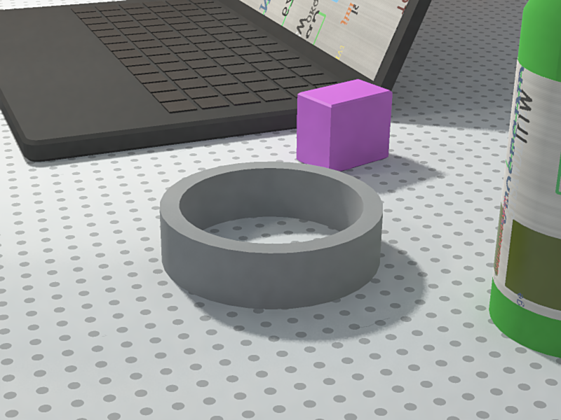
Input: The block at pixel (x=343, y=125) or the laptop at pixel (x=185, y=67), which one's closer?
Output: block
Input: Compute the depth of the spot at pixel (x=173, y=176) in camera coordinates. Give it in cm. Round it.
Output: 50
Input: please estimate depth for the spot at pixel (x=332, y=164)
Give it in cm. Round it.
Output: 50
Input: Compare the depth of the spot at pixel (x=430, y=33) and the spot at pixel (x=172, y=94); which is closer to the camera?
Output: spot at pixel (x=172, y=94)
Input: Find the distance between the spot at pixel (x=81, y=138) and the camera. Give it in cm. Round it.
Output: 51
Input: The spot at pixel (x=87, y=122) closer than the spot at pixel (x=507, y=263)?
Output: no
